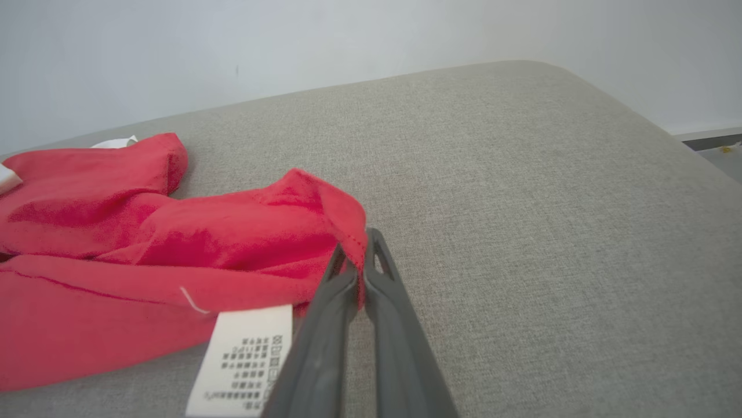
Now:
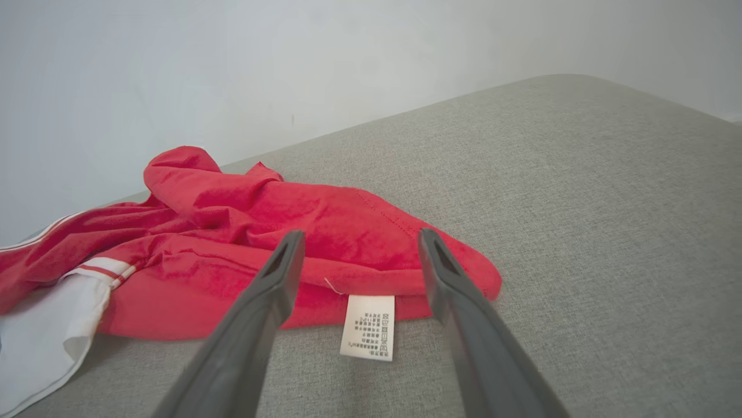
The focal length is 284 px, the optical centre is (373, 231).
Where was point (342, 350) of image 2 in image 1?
[191, 408]
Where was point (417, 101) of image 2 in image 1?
[381, 68]
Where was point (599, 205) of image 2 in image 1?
[526, 243]
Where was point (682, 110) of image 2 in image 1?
[645, 128]
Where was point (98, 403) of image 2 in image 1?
out of view
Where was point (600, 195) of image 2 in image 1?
[531, 229]
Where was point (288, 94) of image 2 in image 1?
[232, 42]
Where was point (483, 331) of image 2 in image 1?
on the gripper
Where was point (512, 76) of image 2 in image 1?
[486, 54]
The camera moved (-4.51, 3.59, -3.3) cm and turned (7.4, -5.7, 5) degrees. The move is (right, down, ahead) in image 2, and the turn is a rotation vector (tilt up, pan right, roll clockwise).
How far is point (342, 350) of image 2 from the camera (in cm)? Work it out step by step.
Same point in image 1: (191, 408)
Lens distortion: small
With the camera's turn undone = (191, 408) rotated by (-7.4, 5.7, -5) degrees = (231, 467)
Disparity in y = 467 − 350 = 117 px
Pixels from centre = 467 − 231 = 236 px
Depth = (focal length × move down − pixels from centre × move ahead) ÷ disparity = (284 × 3.59 − 236 × (-3.3)) ÷ 117 = (1019.56 − (-778.8)) ÷ 117 = 1798.36 ÷ 117 = 15.4 cm
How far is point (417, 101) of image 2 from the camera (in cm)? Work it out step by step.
Same point in image 1: (381, 68)
Lens distortion: small
With the camera's turn undone = (381, 68) rotated by (-7.4, 5.7, -5) degrees = (396, 112)
Disparity in x = 396 − 417 = -21 px
Pixels from centre = 396 − 373 = 23 px
Depth = (focal length × move right − pixels from centre × move ahead) ÷ disparity = (284 × (-4.51) − 23 × (-3.3)) ÷ (-21) = (-1280.84 − (-75.9)) ÷ (-21) = -1204.94 ÷ (-21) = 57.4 cm
